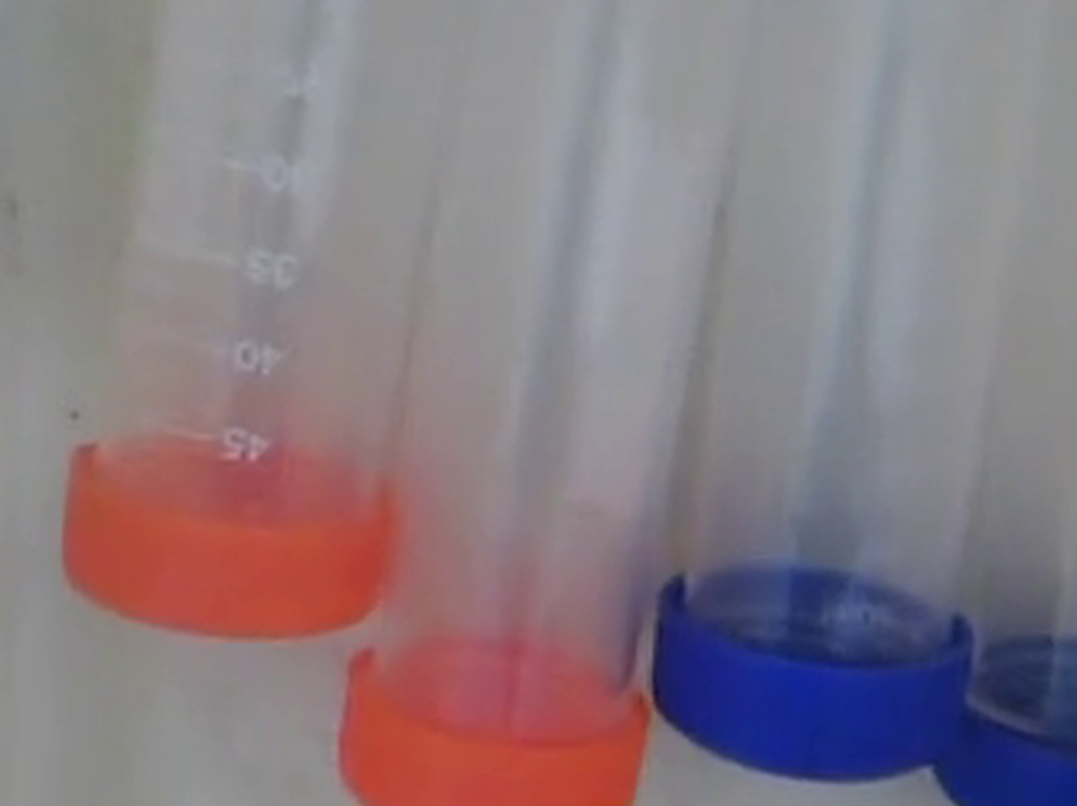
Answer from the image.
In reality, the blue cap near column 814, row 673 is 3.3 centimetres wide.
